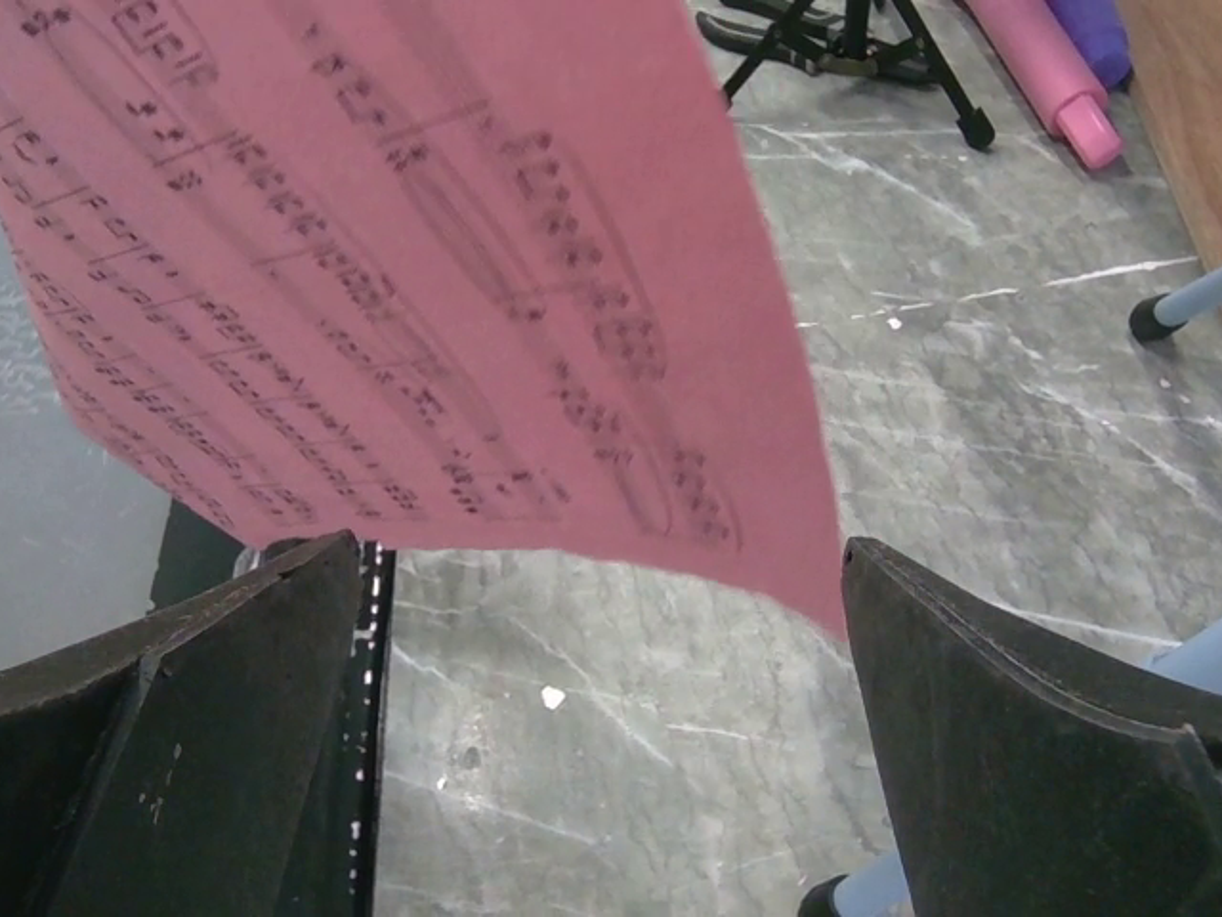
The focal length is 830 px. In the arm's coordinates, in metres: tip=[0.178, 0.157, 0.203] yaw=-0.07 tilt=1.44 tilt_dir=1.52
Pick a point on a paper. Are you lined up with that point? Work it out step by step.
Paper: at (388, 239)
Where the gripper would land if lowered straight down: (695, 781)
Gap right in the picture ≈ -0.035 m
Gap up in the picture ≈ 0.055 m
Picture right, in the arm's axes = (cos(yaw), sin(yaw)) = (cos(-0.07), sin(-0.07)) = (0.998, -0.070)
Picture up, in the arm's axes = (-sin(yaw), cos(yaw)) = (0.070, 0.998)
Move = gap right × picture right + gap up × picture up = -0.035 × (0.998, -0.070) + 0.055 × (0.070, 0.998) = (-0.031, 0.057) m
Target = tip + move = (0.178, 0.157) + (-0.031, 0.057) = (0.147, 0.214) m
Distance to move = √((-0.031)² + 0.057²) = 0.065 m
Lined up (within 0.02 m)? 0.065 ≥ 0.02, so no
